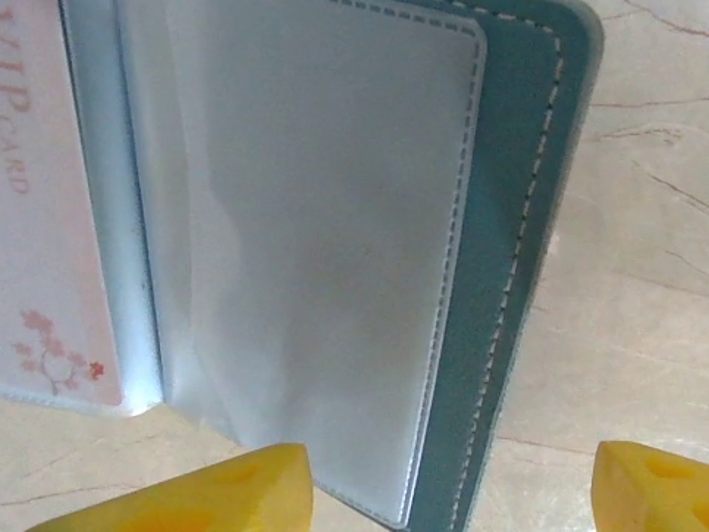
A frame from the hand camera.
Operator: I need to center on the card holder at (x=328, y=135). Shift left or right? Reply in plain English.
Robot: From the hand's current position, the card holder at (x=328, y=135) is to the left.
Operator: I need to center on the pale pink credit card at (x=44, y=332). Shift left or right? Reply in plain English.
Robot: From the hand's current position, the pale pink credit card at (x=44, y=332) is to the left.
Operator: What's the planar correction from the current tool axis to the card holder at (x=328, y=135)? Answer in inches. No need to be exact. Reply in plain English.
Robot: Aligning the claw with the card holder at (x=328, y=135) in the tool frame takes 1 in left and 2 in up.
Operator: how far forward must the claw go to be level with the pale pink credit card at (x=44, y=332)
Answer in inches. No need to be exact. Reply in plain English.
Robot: Moving straight along its axis, the tool tip reaches the level of the pale pink credit card at (x=44, y=332) after 1 in.
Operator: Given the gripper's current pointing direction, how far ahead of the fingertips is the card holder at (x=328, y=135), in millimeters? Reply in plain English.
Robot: For the fingertips to be even with the card holder at (x=328, y=135), the arm must advance 15 mm.
